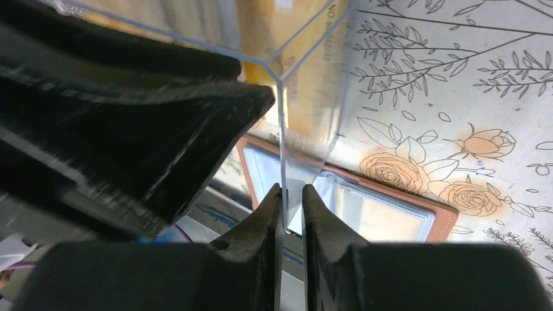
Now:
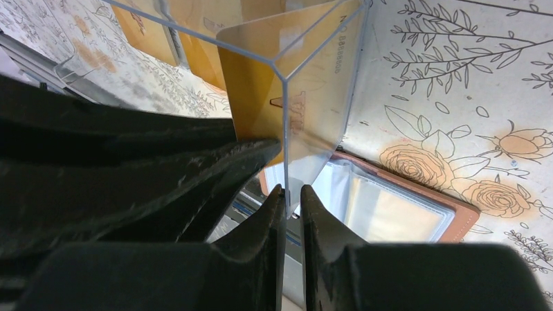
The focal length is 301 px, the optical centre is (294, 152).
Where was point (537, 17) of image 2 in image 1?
[475, 30]
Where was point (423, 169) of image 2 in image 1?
[401, 175]
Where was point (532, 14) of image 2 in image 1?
[471, 27]
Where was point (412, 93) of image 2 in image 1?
[380, 103]
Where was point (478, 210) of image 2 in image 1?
[456, 211]
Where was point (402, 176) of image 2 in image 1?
[382, 183]
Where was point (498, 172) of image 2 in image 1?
[468, 173]
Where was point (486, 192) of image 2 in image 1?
[461, 193]
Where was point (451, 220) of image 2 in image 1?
[432, 223]
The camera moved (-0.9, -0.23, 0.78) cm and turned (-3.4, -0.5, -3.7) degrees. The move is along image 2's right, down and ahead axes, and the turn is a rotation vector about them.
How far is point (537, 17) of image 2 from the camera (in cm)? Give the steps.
Same point in image 1: (475, 30)
Lens distortion: small
With the camera's turn undone = (475, 30) rotated by (3.4, 0.5, 3.7) degrees = (492, 20)
Disparity in x = 492 - 537 = -45 px
Pixels from centre = 492 - 294 = 198 px
Depth = (focal length · move right - pixels from centre · move ahead) / disparity = (301 · (-0.9) - 198 · 0.78) / (-45) = (-270.9 - 154.44) / (-45) = -425.34 / (-45) = 9.5 cm
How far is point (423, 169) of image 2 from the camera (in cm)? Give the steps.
Same point in image 1: (401, 175)
Lens distortion: small
With the camera's turn undone = (401, 175) rotated by (3.4, 0.5, 3.7) degrees = (402, 164)
Disparity in x = 402 - 423 = -21 px
Pixels from centre = 402 - 294 = 108 px
Depth = (focal length · move right - pixels from centre · move ahead) / disparity = (301 · (-0.9) - 108 · 0.78) / (-21) = (-270.9 - 84.24) / (-21) = -355.14 / (-21) = 16.9 cm
